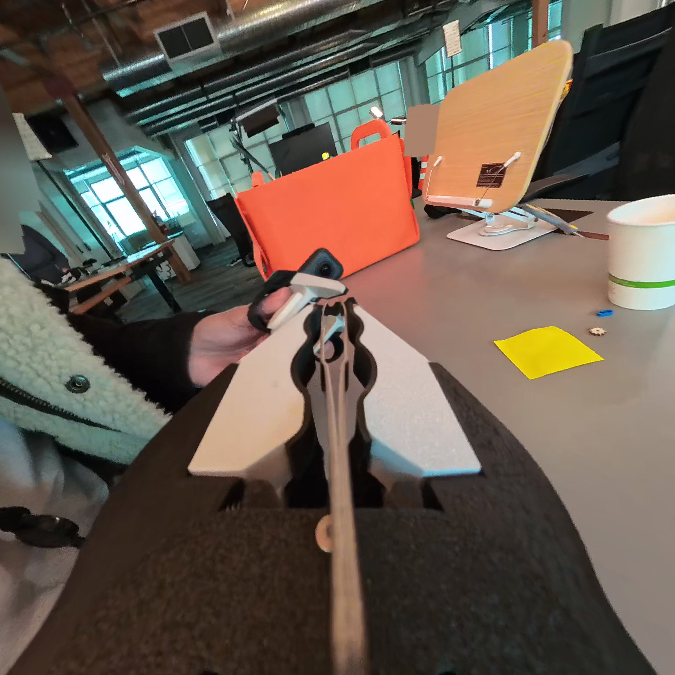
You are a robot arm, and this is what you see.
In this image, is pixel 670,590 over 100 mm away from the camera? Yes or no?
Yes
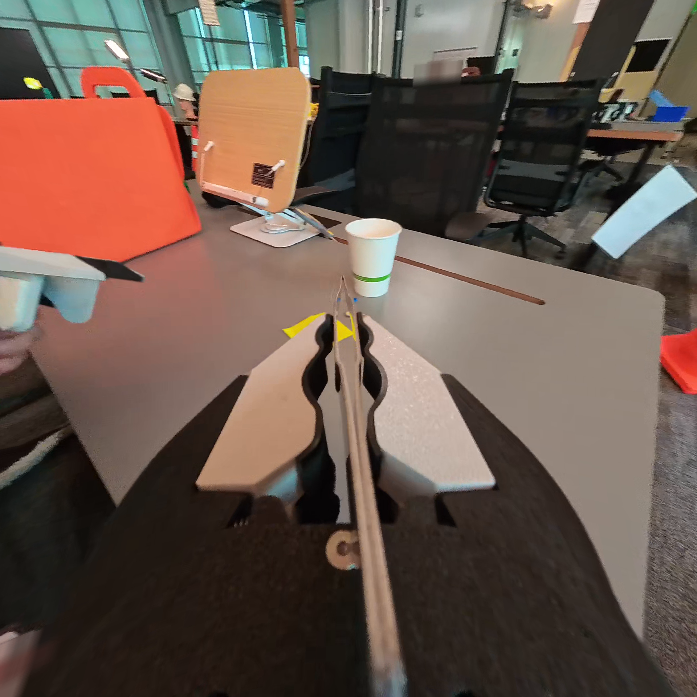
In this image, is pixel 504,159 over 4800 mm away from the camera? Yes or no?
No
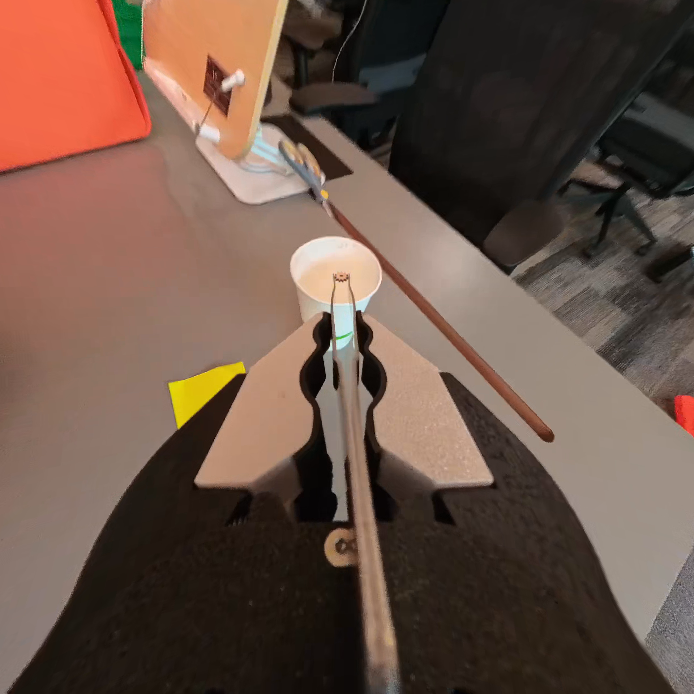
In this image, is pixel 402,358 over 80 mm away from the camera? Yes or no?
Yes
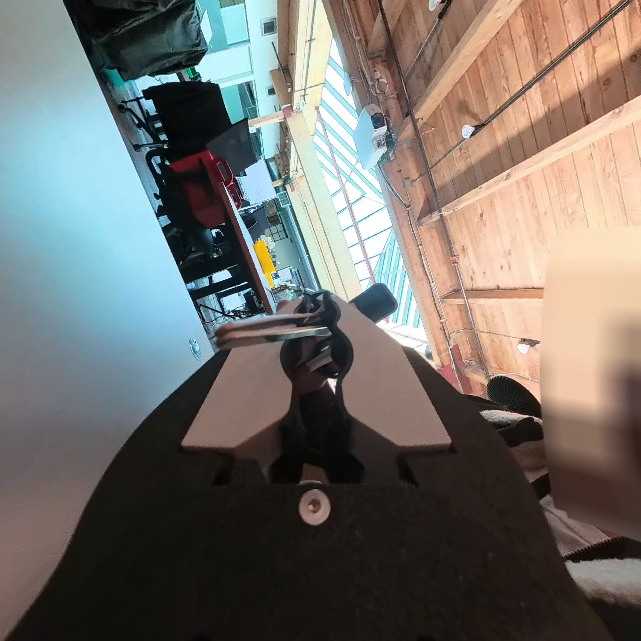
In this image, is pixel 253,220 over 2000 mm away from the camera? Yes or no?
Yes
